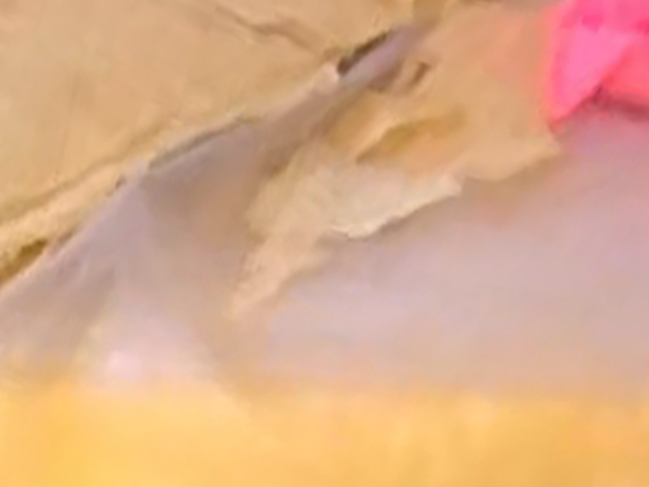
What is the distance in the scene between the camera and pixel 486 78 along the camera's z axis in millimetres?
578

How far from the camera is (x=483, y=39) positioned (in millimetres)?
600

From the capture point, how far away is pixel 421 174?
0.54 metres

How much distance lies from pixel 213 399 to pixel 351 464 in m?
0.04

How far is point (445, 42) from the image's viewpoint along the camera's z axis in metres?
0.60

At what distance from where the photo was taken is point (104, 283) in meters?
0.48

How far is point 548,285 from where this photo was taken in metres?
0.52

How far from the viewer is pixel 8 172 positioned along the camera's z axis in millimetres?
533

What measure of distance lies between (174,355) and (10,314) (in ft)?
0.15

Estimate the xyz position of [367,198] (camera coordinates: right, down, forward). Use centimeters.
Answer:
(1.4, -1.4, 53.2)

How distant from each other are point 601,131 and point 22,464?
22.1cm

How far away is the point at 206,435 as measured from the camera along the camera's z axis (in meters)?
0.49

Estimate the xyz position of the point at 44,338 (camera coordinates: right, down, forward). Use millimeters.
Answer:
(-77, 27, 479)

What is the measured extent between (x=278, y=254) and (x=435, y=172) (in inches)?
2.41

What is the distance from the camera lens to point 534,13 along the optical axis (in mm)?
613

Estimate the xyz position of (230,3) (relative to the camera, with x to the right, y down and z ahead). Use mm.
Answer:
(-31, -82, 589)
